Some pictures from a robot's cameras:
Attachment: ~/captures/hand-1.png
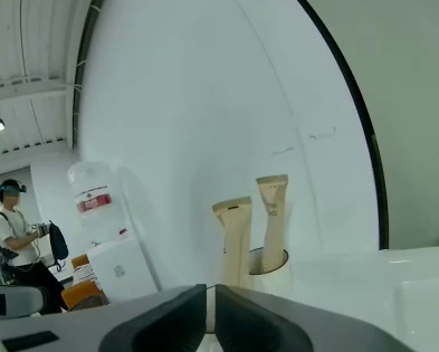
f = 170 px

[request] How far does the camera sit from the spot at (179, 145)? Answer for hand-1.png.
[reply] about 475 mm
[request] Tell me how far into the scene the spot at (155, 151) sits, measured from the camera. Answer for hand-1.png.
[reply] about 579 mm
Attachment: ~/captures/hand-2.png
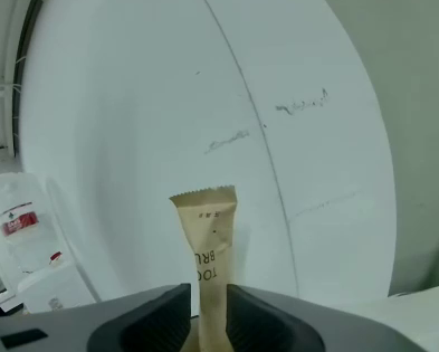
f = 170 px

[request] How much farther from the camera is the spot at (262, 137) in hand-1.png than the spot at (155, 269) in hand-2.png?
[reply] 57 mm
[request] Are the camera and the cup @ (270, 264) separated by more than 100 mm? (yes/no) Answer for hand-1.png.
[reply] yes
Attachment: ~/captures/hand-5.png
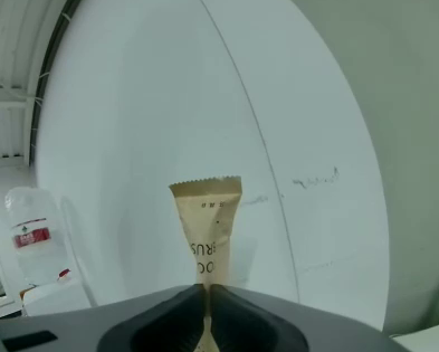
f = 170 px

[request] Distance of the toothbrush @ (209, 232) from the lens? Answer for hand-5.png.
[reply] about 103 mm
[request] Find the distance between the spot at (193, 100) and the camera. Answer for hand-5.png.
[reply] about 210 mm
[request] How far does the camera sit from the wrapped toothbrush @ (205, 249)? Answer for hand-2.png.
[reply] about 101 mm
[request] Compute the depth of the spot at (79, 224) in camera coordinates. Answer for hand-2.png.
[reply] about 413 mm
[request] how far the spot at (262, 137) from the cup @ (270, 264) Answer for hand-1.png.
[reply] about 214 mm
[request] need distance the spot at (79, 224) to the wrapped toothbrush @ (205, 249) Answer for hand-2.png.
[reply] about 532 mm
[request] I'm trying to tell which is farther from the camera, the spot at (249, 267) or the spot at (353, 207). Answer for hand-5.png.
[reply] the spot at (249, 267)
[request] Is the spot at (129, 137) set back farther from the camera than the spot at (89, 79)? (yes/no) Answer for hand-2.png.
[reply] no
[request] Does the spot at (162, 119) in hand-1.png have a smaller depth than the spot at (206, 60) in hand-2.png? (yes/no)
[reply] no
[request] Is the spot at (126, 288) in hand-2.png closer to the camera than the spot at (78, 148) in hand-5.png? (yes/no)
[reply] yes
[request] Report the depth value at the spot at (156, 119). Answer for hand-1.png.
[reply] about 535 mm
